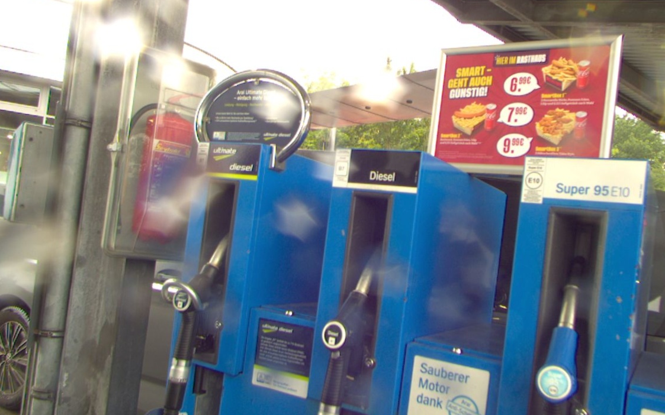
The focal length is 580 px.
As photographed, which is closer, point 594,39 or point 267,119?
point 594,39

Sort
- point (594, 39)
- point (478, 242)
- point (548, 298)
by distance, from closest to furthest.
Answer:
point (594, 39) < point (478, 242) < point (548, 298)

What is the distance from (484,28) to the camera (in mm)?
1450

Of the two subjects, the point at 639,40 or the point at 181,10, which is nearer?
the point at 639,40

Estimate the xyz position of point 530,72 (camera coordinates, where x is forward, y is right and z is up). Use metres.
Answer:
(1.30, 0.44, 0.29)

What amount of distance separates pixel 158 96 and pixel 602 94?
1337 mm

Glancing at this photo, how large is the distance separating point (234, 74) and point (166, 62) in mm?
716

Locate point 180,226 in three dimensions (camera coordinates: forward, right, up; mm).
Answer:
(1896, -491, -61)

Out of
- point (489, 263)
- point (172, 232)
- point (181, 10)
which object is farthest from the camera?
point (181, 10)

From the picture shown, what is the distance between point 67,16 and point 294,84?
1.17 m

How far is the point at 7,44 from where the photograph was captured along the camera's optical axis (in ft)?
42.8

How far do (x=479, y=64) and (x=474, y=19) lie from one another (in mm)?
191

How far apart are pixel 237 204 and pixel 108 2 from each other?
1090 millimetres

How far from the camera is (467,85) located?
1.29m

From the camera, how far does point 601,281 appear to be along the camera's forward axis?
2.16 m

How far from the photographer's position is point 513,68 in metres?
1.44

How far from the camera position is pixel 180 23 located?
198 cm

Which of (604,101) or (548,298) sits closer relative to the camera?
(604,101)

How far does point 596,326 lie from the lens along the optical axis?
7.10ft

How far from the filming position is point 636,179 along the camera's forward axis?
1.07 meters

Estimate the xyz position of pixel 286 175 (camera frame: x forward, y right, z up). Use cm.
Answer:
(142, -11, 7)

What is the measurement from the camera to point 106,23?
2.05m

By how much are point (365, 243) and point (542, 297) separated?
87cm
